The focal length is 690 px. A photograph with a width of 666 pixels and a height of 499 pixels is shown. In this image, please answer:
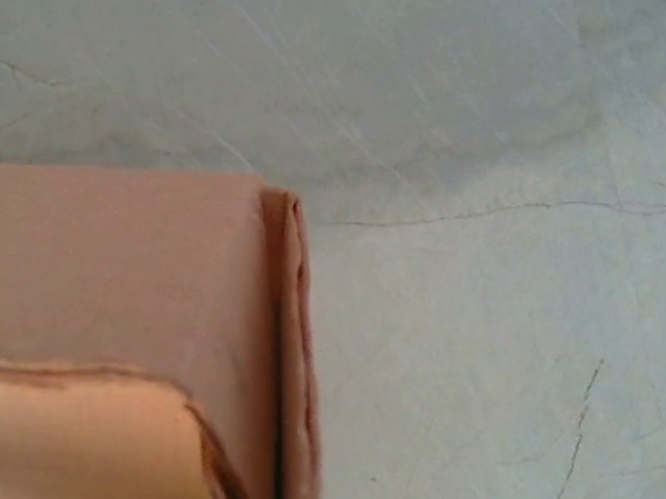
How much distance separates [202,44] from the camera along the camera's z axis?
152 millimetres

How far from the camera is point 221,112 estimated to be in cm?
15.5

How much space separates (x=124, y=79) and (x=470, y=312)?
10.4 cm

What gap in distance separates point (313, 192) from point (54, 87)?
0.06 m

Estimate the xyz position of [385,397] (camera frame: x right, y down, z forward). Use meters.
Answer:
(0.013, 0.039, 0.179)

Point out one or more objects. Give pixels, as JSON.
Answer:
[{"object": "box", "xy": [2, 279]}]

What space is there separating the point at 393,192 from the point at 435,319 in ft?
0.12

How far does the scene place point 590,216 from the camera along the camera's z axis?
19.3 cm

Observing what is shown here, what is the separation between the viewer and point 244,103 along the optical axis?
0.515 ft

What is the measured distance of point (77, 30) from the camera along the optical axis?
143 millimetres

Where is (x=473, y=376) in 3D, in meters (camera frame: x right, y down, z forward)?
(0.037, 0.034, 0.187)

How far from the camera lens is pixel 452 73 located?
17.4 cm

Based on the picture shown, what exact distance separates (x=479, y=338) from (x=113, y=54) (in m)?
0.12

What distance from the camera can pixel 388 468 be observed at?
0.18 meters

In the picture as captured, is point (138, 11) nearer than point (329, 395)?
Yes

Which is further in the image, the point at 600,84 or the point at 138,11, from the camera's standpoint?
the point at 600,84

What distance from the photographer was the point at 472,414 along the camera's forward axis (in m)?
0.19
